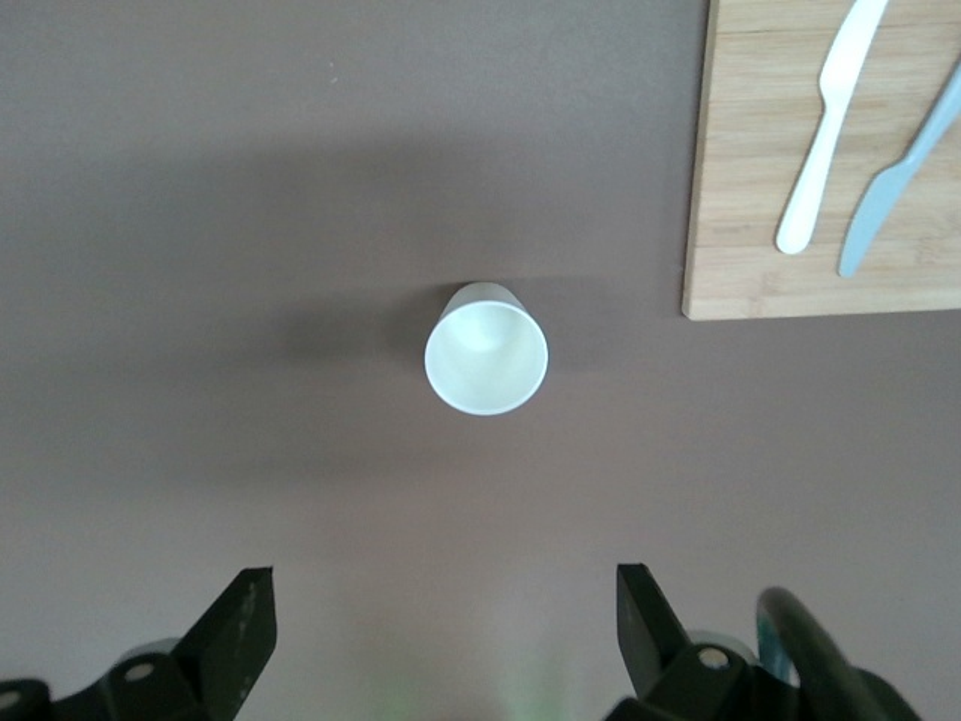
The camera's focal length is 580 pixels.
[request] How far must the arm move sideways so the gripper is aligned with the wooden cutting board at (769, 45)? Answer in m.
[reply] Right by 0.19 m
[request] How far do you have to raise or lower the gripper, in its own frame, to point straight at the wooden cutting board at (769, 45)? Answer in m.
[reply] Up by 0.23 m
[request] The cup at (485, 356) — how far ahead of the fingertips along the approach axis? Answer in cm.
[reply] 28 cm
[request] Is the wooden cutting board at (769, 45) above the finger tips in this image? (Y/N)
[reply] Y
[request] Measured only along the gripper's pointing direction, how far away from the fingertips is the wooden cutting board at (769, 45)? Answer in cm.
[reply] 22 cm
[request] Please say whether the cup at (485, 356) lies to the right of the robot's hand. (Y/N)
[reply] Y
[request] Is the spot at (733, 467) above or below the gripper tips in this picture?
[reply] Above
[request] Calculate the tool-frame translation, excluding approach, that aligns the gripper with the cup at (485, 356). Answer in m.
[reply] Right by 0.01 m; up by 0.03 m
